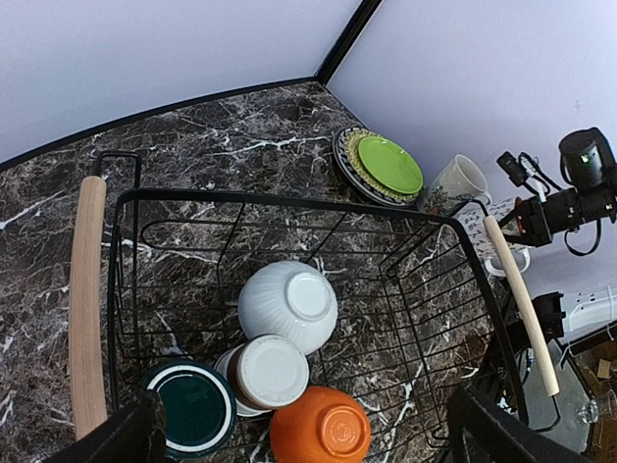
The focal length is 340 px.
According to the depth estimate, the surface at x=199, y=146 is 0.507 m from the camera.
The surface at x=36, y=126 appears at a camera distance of 0.355 m.
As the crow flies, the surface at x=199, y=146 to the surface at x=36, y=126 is 0.263 m.
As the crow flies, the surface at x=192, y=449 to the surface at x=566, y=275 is 0.862 m.
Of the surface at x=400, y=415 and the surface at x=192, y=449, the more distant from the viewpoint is the surface at x=400, y=415.
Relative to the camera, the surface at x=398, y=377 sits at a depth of 0.450 m.
